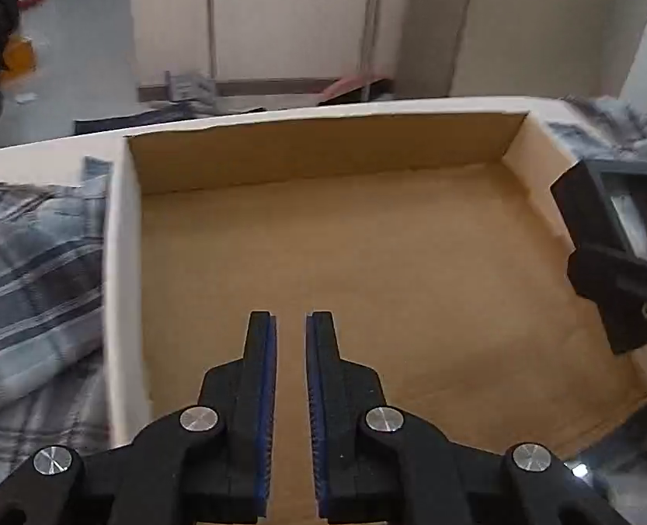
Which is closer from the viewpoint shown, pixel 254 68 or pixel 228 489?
pixel 228 489

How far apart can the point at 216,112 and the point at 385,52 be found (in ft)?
2.122

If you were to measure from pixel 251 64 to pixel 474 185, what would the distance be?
1.472 m

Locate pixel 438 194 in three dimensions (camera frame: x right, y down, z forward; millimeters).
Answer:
(66, -38, 267)

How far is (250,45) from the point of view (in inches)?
58.97

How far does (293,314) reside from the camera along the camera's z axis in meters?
0.205

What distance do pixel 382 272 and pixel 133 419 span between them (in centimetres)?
13.5

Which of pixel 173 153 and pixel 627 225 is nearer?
pixel 627 225

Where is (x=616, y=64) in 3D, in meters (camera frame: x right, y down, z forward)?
(1.081, -0.673, 1.384)

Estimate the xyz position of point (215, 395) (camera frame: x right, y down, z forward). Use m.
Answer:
(-0.020, 0.026, 0.088)

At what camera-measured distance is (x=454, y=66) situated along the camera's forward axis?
47.42 inches

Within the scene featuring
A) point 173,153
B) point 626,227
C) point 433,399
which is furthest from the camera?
point 173,153

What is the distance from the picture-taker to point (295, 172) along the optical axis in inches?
9.89

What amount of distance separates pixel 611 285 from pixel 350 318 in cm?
11.2

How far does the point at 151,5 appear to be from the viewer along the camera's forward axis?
1318 millimetres

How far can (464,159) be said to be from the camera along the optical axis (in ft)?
0.919

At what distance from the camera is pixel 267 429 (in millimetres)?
80

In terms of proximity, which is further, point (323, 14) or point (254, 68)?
point (254, 68)

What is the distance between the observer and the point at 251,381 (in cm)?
8.9

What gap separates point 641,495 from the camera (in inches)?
6.35

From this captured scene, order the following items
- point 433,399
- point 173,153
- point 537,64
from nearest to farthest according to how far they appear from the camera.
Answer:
point 433,399 < point 173,153 < point 537,64

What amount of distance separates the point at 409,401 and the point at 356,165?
0.438 ft

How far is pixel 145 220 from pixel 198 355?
80mm
